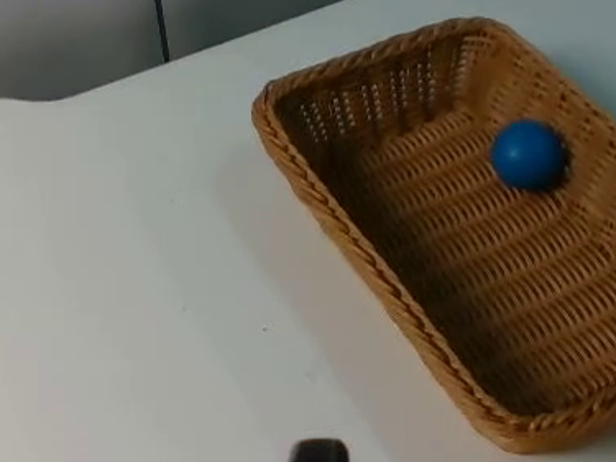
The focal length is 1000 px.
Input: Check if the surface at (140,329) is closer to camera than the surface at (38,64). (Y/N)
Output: Y.
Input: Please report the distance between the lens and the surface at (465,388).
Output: 47.9 cm or so.
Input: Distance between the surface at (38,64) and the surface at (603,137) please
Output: Close to 40.9 cm.
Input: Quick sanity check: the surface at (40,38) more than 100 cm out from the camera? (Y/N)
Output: N.
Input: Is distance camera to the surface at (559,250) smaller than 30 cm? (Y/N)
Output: N.
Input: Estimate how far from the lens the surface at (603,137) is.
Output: Roughly 60.1 cm.
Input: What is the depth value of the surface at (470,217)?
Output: I'd say 62.2 cm.
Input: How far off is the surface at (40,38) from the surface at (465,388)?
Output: About 43.0 cm, straight-line.
